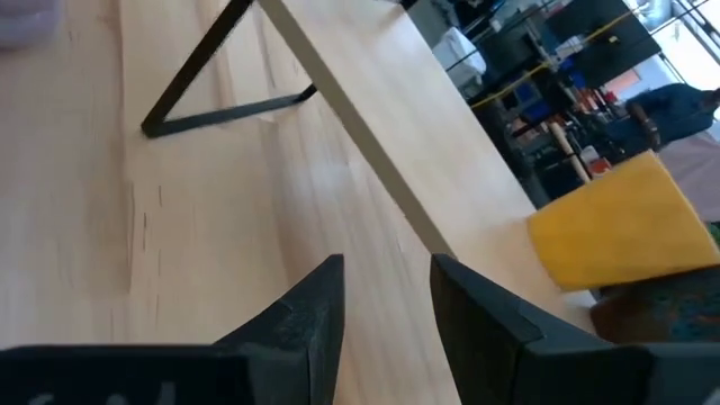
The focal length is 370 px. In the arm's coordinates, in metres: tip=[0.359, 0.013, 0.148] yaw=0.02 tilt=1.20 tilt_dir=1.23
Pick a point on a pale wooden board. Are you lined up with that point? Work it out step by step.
Pale wooden board: at (356, 43)
Going straight down, the gripper lands at: (177, 377)
Offset right in the picture ~ -0.003 m
Offset up in the picture ~ 0.160 m
Picture right, in the arm's axes = (cos(yaw), sin(yaw)) = (cos(0.02), sin(0.02)) = (1.000, 0.020)
Picture up, in the arm's axes = (-sin(yaw), cos(yaw)) = (-0.020, 1.000)
Move = offset right * picture right + offset up * picture up = -0.003 * (1.000, 0.020) + 0.160 * (-0.020, 1.000) = (-0.006, 0.160) m
Goal = tip + move = (0.359, 0.013) + (-0.006, 0.160) = (0.353, 0.173) m
Length of the move = sqrt((-0.006)**2 + 0.160**2) = 0.160 m
Lined up (within 0.02 m)? 0.160 >= 0.02, so no
